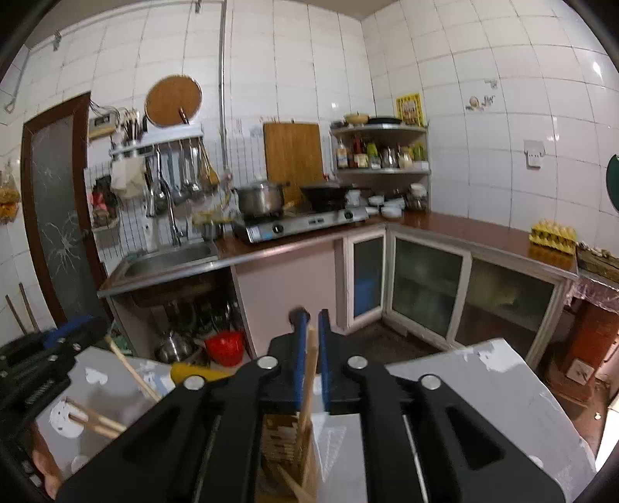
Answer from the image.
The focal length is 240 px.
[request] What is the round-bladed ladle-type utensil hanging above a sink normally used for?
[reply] Scooping and serving food
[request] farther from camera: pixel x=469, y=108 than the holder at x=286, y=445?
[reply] yes
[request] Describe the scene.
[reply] This is a kitchen with white tiled walls and a brown countertop running around the corner. A sink with hanging utensils is on the left, a stove with pots sits near the middle, and corner shelves hold jars and bottles. Dark gripper parts and a grey table surface fill the foreground.
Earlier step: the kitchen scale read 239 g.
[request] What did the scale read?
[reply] 239 g
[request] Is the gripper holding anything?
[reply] Nothing clearly visible in its grip
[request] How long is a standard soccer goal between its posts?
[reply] About 7.32 metres
